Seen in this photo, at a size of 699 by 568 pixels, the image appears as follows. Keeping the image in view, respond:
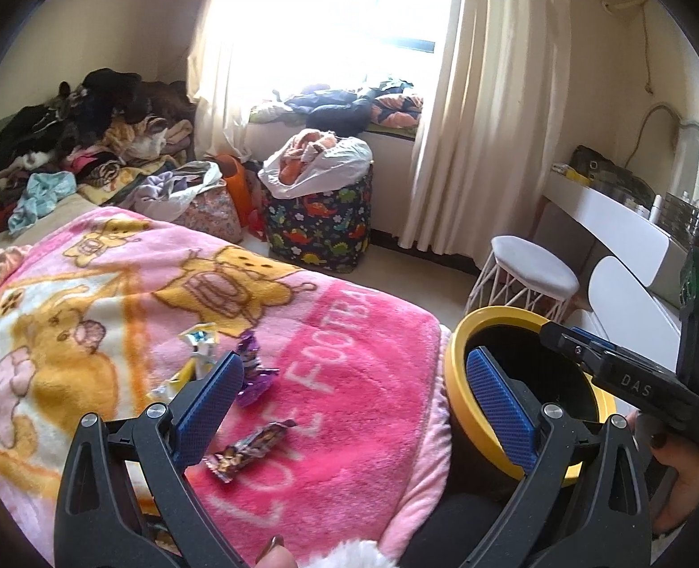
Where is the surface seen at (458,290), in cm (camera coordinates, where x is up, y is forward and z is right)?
(-3.4, 135.5, 56.5)

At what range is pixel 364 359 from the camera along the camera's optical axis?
0.959 ft

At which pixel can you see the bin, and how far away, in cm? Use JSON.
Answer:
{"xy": [454, 375], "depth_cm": 24.7}

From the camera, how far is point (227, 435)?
0.19m

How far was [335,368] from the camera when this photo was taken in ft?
0.90

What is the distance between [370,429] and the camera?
224mm

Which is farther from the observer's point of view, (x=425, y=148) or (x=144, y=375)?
(x=425, y=148)

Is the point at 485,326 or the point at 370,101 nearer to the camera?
the point at 485,326

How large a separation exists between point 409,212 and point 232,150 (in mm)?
1126

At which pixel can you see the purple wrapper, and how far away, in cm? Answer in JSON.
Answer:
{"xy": [252, 370], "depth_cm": 24.2}

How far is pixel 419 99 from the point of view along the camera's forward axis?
1.16m

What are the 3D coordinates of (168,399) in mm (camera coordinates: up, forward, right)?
(-99, 182, -154)

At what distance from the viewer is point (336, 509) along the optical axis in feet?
0.50

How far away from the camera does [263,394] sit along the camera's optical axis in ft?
0.77

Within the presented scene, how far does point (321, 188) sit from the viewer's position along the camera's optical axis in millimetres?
1055

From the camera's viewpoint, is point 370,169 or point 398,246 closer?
point 370,169

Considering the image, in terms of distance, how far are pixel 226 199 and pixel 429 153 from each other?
1.05 metres

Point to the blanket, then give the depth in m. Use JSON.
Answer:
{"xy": [351, 352], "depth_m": 0.298}

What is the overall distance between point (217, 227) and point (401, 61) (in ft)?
5.86

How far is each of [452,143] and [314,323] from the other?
44.42 inches
